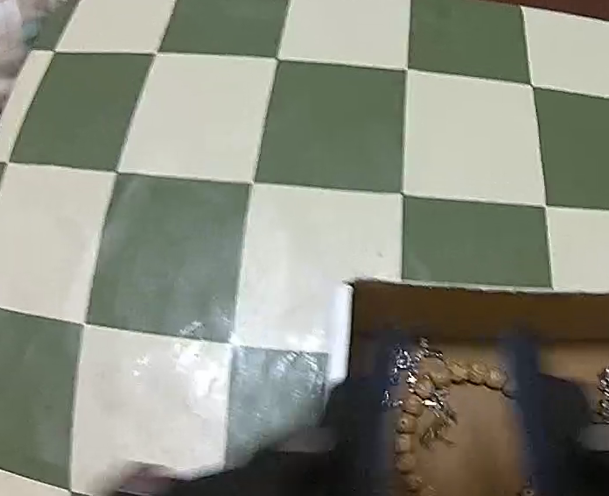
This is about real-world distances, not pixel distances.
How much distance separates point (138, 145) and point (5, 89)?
14.6cm

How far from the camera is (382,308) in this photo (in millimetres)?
191

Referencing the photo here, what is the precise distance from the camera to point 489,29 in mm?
292

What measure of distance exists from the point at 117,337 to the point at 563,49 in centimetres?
29.8

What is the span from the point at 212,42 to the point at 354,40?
0.274ft

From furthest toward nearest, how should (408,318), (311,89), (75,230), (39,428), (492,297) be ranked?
(311,89), (75,230), (39,428), (408,318), (492,297)

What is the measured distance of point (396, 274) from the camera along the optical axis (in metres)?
0.24

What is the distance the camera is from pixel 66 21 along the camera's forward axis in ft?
1.00

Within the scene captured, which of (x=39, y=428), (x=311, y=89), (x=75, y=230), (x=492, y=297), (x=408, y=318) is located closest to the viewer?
(x=492, y=297)

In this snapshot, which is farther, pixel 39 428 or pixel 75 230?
pixel 75 230

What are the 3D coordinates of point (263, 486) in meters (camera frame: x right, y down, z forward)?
(-0.008, 0.036, 0.077)

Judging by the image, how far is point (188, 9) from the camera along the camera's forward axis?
30.4 centimetres

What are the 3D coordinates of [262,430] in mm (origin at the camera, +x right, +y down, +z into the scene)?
(-21, 77, 220)

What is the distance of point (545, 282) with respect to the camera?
23.6 centimetres

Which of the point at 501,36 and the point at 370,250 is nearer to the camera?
the point at 370,250

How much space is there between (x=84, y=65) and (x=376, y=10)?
0.594 ft

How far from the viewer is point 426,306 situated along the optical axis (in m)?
0.19

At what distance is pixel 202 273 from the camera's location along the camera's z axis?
0.805 feet

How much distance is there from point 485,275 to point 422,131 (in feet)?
0.27

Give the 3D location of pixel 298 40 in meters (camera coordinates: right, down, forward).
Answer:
(-0.007, -0.116, 0.292)

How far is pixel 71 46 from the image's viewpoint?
298 millimetres

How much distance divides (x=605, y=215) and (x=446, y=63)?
0.12m

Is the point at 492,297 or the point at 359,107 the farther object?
the point at 359,107
